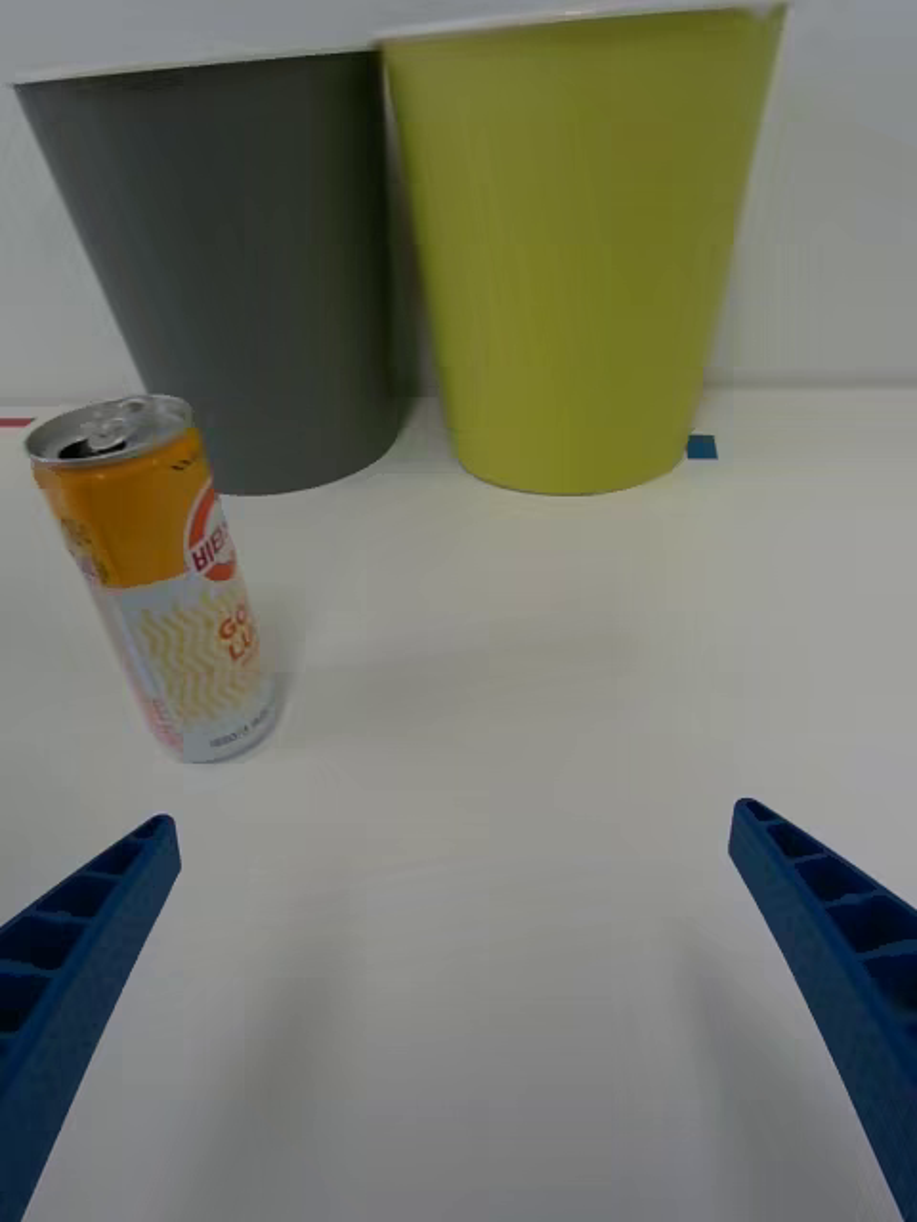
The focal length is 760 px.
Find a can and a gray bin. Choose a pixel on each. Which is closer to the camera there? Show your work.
Can: at (170, 577), depth ≈ 24.5 cm
Gray bin: at (230, 258), depth ≈ 38.8 cm
Depths: 24.5 < 38.8
Closer to the camera: can
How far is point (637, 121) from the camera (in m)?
0.320
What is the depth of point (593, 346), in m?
0.389
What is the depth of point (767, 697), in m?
0.304
